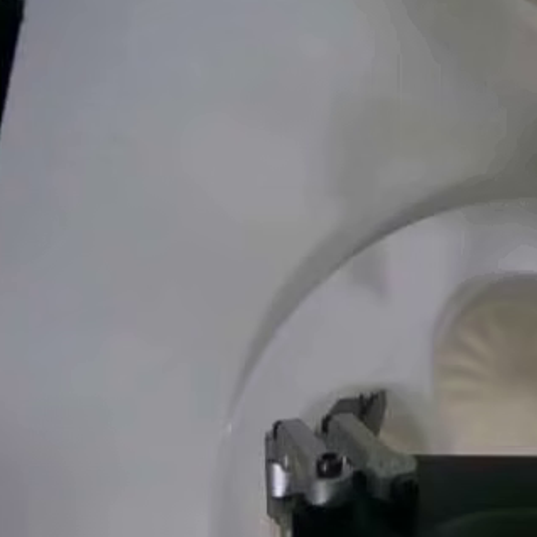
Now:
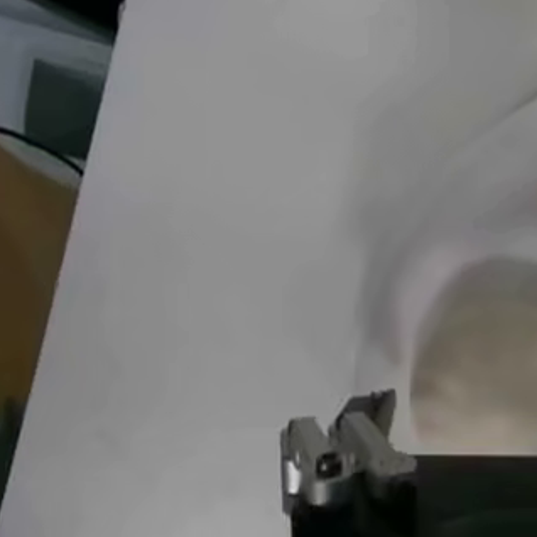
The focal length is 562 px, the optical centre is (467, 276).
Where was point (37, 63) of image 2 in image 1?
out of view
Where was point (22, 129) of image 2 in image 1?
out of view
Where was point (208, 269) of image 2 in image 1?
[84, 419]
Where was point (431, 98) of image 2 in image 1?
[281, 244]
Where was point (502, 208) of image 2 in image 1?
[346, 344]
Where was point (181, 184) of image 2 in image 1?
[53, 342]
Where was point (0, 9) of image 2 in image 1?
out of view
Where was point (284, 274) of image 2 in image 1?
[157, 416]
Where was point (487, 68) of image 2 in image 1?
[329, 213]
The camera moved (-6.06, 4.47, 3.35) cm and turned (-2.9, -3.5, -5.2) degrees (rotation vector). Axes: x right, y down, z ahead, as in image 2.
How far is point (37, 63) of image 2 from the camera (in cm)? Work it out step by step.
Match in image 1: out of view, so can't triangulate
Estimated depth: about 82.7 cm
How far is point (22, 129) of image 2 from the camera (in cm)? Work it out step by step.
Match in image 1: out of view, so can't triangulate
Estimated depth: about 84.6 cm
